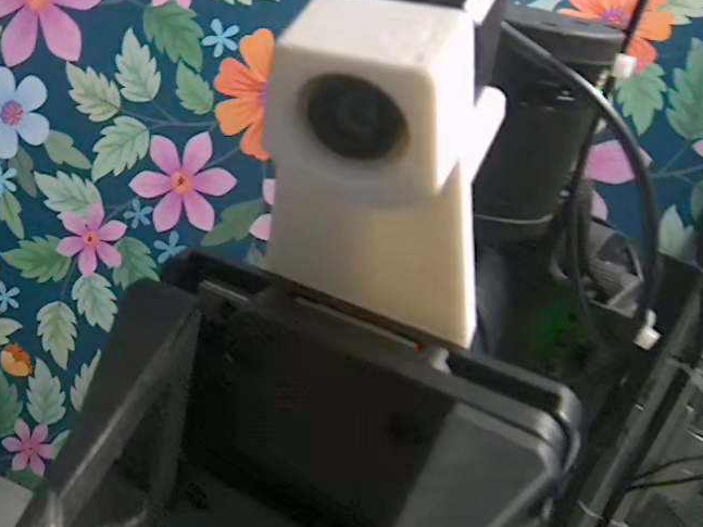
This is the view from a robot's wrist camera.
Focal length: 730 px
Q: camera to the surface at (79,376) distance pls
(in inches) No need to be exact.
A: 30 in.
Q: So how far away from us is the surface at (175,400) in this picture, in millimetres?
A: 191 mm.
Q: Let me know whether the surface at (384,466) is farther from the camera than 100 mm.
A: Yes.
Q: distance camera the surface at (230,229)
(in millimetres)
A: 749 mm.
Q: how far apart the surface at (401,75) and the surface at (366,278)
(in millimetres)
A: 66 mm.
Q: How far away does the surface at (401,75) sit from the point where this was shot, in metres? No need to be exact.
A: 0.14 m.
